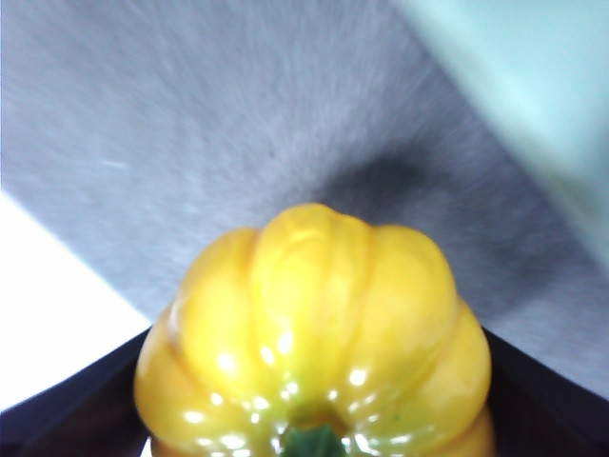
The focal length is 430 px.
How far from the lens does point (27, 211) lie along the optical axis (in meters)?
0.17

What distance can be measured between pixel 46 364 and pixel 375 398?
0.18 m

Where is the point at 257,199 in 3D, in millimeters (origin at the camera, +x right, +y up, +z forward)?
(-20, 10, 160)

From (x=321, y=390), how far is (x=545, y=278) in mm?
123

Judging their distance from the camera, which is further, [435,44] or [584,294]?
[584,294]

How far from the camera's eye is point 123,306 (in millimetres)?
180

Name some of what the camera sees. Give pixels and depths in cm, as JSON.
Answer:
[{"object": "pumpkin", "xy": [314, 344], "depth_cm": 7.3}]

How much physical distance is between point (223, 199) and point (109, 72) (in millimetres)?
58

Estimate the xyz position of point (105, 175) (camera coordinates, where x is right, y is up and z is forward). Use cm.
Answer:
(-7.8, 1.9, 16.2)

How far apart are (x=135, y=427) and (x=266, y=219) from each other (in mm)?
84

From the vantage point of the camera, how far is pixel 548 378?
0.09 meters

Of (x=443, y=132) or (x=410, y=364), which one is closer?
(x=410, y=364)

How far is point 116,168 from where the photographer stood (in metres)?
0.16

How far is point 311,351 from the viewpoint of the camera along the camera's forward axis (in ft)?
0.24

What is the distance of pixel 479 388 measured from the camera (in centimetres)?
7.9

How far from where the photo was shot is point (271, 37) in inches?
5.55

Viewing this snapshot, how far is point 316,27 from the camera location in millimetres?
139

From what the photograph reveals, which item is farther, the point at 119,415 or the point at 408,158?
the point at 408,158
